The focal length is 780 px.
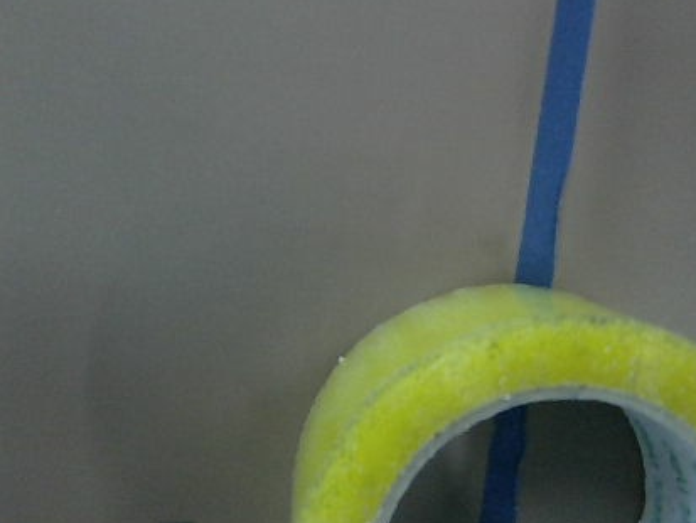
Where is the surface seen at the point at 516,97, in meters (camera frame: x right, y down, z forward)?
(0.044, -0.043, 0.204)

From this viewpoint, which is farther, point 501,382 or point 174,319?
point 174,319

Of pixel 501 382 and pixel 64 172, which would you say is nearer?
pixel 501 382

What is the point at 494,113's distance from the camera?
0.669ft

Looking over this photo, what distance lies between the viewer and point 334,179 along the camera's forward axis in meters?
0.203

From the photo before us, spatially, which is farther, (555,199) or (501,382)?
(555,199)

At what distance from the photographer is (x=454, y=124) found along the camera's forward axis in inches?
8.01

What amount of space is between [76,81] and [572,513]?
174mm

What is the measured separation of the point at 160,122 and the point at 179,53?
0.71 inches

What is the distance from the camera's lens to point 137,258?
202mm

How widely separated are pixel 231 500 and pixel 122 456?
31 mm

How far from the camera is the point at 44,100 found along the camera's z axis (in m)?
0.198

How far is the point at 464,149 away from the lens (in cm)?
20.4

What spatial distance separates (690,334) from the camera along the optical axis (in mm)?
211

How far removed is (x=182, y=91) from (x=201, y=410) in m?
0.082

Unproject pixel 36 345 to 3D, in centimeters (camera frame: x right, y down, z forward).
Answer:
(-8.0, 2.1, 20.3)

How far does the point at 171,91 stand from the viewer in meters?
0.199

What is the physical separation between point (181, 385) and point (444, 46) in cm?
11.1

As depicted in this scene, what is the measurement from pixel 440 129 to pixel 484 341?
67 mm

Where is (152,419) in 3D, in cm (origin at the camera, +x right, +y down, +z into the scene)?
(-5.1, 4.1, 20.6)

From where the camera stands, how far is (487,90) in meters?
0.203
